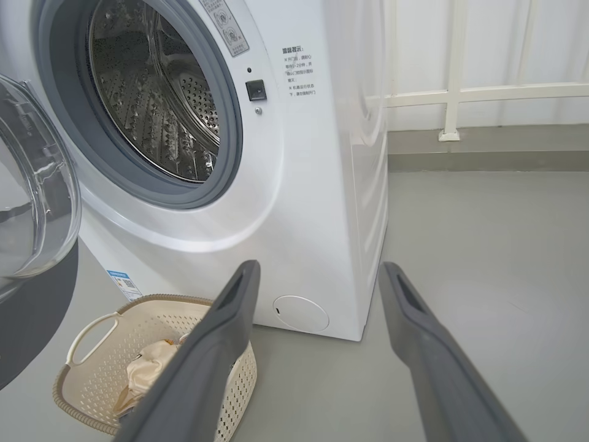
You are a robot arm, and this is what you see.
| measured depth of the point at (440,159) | 93.3 centimetres |
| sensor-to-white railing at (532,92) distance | 83.0 centimetres |
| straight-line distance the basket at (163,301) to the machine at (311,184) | 37.3 centimetres |
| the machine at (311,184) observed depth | 35.5 centimetres |
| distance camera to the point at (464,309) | 54.5 centimetres |
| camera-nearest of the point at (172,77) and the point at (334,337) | The point at (334,337) |
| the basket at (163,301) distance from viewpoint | 55.5 centimetres |
